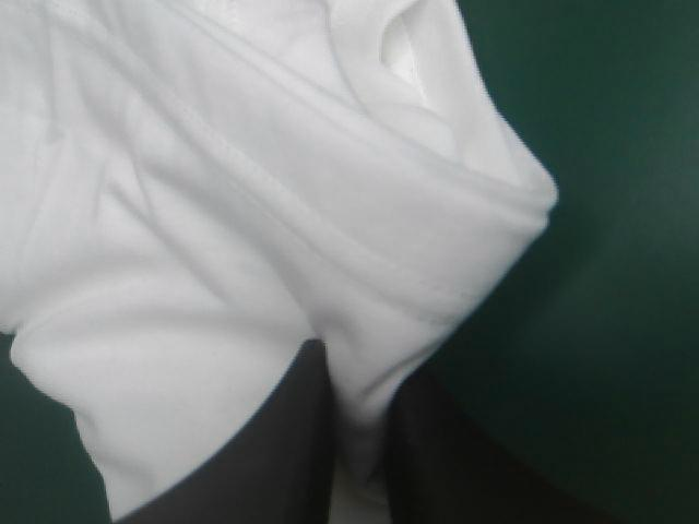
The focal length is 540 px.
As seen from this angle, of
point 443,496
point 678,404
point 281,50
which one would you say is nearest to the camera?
point 443,496

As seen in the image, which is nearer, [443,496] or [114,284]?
[443,496]

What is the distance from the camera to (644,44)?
0.108 m

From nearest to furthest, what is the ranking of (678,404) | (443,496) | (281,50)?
(443,496)
(678,404)
(281,50)

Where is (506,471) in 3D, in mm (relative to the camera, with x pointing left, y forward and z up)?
(-21, 71, -30)

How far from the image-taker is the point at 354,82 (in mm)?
125

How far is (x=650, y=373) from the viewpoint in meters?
0.104

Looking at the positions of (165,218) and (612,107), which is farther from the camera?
(165,218)

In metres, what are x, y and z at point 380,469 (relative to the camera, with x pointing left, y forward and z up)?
(-0.007, 0.119, -0.051)

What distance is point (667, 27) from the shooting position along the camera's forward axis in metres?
0.106

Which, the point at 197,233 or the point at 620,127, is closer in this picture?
the point at 620,127

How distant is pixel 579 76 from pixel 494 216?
3.6 cm

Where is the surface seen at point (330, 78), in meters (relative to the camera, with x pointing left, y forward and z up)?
(0.004, 0.124, 0.036)

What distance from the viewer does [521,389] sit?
11.6 centimetres

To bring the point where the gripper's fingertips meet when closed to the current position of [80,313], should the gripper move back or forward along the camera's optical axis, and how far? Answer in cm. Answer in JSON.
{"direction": "forward", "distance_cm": 4.4}

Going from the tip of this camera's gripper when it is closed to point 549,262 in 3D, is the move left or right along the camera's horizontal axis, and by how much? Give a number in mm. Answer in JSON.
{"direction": "right", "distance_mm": 41}

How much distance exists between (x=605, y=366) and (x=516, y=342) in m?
0.018

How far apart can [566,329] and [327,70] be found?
0.253 ft

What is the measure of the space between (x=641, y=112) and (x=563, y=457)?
72 mm

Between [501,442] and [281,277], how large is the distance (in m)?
0.062

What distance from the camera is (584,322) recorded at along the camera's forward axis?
0.110m

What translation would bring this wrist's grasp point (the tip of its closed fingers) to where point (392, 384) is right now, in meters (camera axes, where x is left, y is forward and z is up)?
(-0.007, -0.023, 0.005)

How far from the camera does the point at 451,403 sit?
9.1cm

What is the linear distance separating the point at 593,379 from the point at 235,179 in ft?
0.296

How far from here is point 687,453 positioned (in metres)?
0.100

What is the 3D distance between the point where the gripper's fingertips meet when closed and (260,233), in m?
0.041

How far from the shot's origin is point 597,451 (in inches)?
4.27
